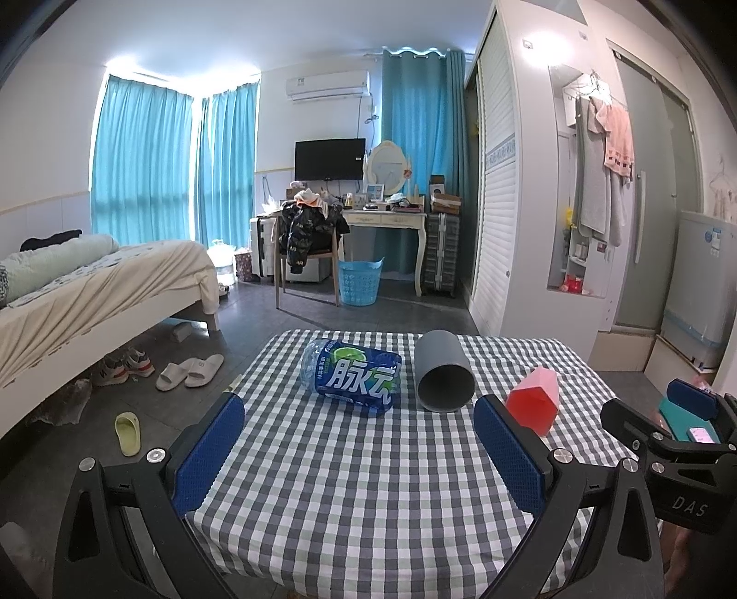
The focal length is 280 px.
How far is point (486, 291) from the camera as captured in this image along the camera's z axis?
159.6cm

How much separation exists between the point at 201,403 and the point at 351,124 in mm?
2708

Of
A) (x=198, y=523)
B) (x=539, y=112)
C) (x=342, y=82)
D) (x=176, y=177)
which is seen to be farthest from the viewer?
(x=176, y=177)

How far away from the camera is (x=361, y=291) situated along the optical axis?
2.134 metres

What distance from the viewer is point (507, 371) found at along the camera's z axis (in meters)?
0.399

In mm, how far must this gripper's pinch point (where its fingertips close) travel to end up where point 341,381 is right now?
183

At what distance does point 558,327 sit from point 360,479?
136.4 cm

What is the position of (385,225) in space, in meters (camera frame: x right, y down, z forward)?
(0.227, -0.745, 2.266)

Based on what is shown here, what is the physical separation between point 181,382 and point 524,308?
165.3cm

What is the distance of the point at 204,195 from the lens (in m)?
3.047

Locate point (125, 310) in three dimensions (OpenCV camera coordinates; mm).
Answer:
(-1041, -23, 959)

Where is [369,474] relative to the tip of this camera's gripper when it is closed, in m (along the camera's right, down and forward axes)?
(0.011, 0.113, 0.105)

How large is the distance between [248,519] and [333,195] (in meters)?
2.861

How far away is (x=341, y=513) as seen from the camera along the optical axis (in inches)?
7.62

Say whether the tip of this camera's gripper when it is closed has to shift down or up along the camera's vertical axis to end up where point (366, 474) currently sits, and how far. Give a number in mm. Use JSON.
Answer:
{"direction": "down", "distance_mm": 113}

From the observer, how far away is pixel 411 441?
27.6cm

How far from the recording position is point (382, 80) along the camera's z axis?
6.965 feet

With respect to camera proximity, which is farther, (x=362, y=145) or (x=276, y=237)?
(x=362, y=145)

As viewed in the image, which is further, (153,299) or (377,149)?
(377,149)

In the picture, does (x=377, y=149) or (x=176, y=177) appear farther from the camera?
(x=176, y=177)

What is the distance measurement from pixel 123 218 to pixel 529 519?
11.064 feet

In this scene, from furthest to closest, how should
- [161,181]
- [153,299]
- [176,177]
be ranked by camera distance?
[176,177] > [161,181] > [153,299]

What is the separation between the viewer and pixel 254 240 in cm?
262.0

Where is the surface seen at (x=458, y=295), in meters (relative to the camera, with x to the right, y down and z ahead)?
(0.891, -0.181, 2.412)

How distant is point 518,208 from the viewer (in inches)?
40.28

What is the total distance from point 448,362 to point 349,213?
7.151 ft

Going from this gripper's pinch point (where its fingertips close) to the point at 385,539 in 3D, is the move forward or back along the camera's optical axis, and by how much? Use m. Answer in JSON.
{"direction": "forward", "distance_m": 0.038}
